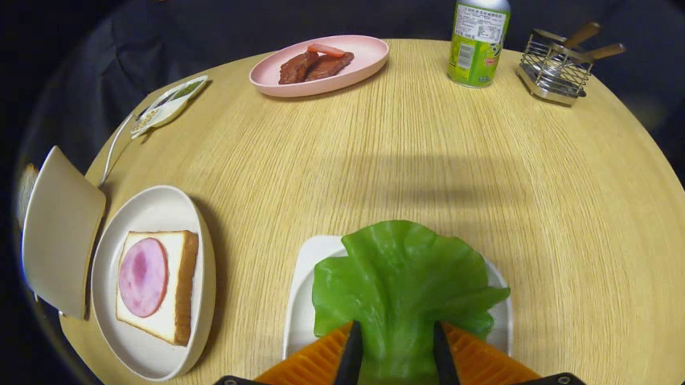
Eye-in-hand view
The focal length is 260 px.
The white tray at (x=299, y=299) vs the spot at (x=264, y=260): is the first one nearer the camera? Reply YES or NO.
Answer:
YES
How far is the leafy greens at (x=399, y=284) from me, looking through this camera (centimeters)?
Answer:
approx. 13.6 cm
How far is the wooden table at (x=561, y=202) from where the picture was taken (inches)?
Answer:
approx. 6.7 in
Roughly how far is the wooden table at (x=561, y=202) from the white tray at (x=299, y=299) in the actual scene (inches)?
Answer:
approx. 9.0 in
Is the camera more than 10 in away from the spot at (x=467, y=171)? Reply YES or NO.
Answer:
NO
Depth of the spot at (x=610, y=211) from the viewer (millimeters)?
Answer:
approx. 150 mm
